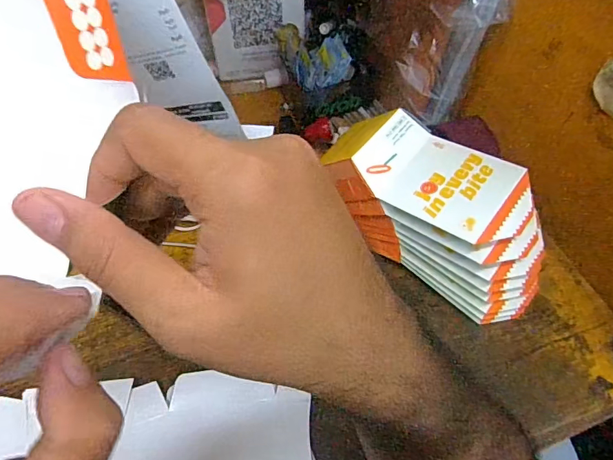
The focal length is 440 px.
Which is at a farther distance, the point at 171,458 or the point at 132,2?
the point at 171,458

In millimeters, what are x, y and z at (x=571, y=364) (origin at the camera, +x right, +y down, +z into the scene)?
(283, 144, 474)

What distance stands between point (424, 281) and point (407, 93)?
0.837 feet

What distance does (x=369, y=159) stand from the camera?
465 mm

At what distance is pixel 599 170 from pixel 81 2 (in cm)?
49.5

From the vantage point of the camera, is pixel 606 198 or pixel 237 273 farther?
pixel 606 198

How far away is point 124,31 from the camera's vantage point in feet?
1.10

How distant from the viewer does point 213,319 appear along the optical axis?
0.15 metres

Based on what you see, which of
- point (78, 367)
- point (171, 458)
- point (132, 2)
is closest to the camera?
point (78, 367)

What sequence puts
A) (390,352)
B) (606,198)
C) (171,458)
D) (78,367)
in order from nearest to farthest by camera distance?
(78,367), (390,352), (171,458), (606,198)

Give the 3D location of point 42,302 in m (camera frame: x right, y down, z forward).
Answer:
(-0.079, 0.022, 0.133)

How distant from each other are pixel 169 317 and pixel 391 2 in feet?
1.89

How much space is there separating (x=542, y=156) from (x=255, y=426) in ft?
1.47

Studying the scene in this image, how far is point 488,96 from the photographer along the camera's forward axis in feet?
1.91

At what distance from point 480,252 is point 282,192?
0.32 metres

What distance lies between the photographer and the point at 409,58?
0.57 metres

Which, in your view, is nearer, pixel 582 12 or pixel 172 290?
pixel 172 290

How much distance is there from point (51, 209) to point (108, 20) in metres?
0.11

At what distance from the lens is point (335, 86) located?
624mm

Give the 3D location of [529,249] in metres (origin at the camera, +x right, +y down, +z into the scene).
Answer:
(0.220, 0.019, 0.438)

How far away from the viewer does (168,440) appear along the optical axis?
0.44 meters

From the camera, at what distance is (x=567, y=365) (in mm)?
474

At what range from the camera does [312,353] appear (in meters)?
0.17
